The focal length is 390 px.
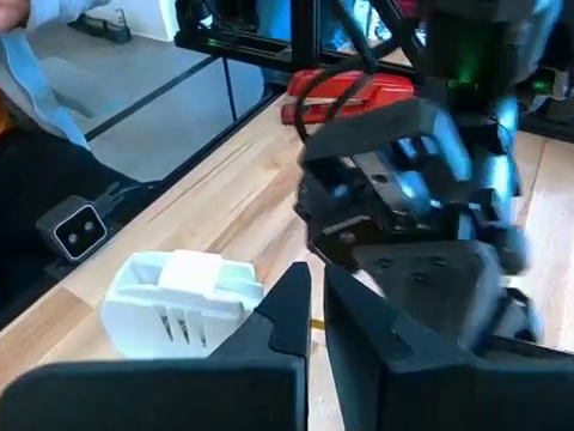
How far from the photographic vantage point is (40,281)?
0.36m

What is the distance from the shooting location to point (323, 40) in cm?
58.8

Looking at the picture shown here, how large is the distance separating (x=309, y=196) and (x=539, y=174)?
1.104ft

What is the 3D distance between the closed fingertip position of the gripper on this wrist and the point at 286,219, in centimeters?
29.4

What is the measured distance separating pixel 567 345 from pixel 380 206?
0.782ft

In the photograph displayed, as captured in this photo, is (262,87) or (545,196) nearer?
(545,196)

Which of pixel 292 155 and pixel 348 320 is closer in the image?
pixel 348 320

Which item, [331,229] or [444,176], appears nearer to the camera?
[444,176]

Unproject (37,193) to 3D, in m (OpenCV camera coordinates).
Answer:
(-0.320, -0.028, 0.492)

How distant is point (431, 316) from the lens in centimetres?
16.7

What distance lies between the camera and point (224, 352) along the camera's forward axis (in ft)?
0.20

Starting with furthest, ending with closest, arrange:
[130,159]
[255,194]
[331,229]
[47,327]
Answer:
[130,159] > [255,194] > [47,327] > [331,229]

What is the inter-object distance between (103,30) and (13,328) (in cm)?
261.5

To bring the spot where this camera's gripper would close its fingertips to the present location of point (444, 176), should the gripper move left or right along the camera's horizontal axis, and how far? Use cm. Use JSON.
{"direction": "right", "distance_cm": 5.5}

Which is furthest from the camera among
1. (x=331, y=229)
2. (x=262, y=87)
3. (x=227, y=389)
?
(x=262, y=87)

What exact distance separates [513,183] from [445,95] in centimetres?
6.3

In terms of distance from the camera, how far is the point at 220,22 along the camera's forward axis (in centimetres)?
66.9

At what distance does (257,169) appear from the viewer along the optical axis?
0.46 m

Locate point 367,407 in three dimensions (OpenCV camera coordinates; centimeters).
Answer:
(1.3, 3.2, 6.4)

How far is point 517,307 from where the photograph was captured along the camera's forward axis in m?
0.19

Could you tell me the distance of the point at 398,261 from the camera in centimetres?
18.0

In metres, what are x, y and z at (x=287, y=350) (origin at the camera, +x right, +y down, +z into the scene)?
(0.000, 0.021, 0.061)

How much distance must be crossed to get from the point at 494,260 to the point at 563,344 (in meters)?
0.20

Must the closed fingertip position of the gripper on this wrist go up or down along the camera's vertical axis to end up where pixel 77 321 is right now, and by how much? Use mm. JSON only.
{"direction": "down", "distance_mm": 74}

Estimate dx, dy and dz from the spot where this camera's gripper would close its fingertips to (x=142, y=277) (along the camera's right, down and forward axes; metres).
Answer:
(-0.052, -0.001, 0.000)

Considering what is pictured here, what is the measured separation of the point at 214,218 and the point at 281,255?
8.8 centimetres

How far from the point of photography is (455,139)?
5.81 inches
